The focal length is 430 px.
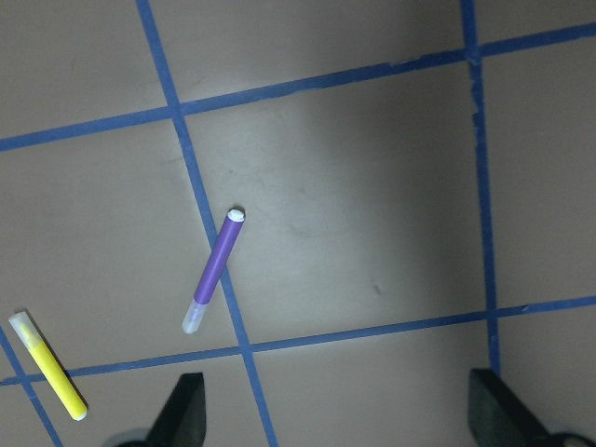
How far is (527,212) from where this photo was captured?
0.372 meters

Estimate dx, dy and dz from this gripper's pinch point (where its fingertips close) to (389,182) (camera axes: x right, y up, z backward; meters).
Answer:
(0.063, 0.093, -0.205)

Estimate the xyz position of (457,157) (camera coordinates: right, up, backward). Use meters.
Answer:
(0.130, 0.056, -0.357)

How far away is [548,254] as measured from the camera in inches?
15.17

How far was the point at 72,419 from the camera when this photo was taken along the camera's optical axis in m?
0.471

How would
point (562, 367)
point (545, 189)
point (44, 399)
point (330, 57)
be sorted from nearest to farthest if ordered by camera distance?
point (330, 57) → point (545, 189) → point (562, 367) → point (44, 399)

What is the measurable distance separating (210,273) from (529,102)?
0.982 ft

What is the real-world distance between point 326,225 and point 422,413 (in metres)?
0.235

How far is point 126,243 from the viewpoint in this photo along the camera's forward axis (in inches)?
15.47

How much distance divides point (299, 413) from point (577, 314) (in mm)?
292

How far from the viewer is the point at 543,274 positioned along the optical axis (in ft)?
1.287

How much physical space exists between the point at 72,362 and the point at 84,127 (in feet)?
0.804

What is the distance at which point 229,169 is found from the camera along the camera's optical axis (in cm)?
36.6

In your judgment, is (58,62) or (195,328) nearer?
(58,62)

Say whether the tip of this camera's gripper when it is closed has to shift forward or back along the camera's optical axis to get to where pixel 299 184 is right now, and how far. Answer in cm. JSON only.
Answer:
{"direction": "forward", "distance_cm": 20.9}

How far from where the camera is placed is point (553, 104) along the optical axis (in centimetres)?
34.0

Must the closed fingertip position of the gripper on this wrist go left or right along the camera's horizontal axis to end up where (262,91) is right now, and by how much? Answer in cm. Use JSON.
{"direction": "left", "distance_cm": 4.3}

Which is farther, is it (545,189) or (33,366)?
(33,366)

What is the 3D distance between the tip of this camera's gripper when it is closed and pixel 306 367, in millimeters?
290

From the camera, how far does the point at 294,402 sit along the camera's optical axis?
0.454 metres

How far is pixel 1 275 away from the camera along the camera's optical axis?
0.408 m

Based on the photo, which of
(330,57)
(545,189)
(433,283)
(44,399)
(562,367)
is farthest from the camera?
(44,399)

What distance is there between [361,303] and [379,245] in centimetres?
6.1

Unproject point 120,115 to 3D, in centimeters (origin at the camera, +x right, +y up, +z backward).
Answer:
(-14.7, 8.9, -35.2)

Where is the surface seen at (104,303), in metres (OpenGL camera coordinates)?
(-0.188, -0.075, -0.416)

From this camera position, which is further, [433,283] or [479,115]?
[433,283]

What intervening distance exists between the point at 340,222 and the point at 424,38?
0.523 feet
